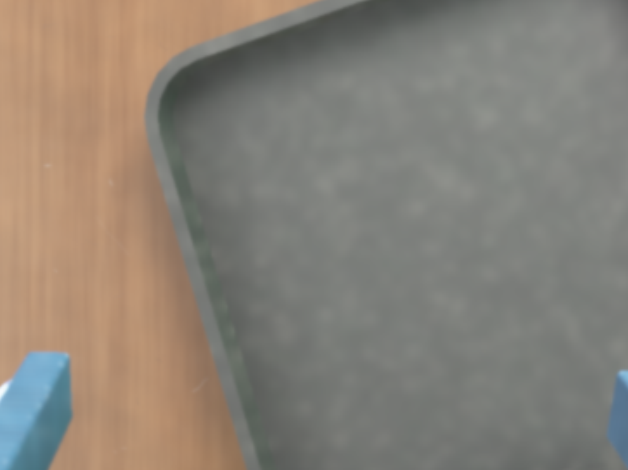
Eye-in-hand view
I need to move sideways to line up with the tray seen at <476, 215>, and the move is seventy-four millimetres to the right.
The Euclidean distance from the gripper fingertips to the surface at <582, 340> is two hundred forty-three millimetres.
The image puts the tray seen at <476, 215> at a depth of three hundred twenty-seven millimetres.
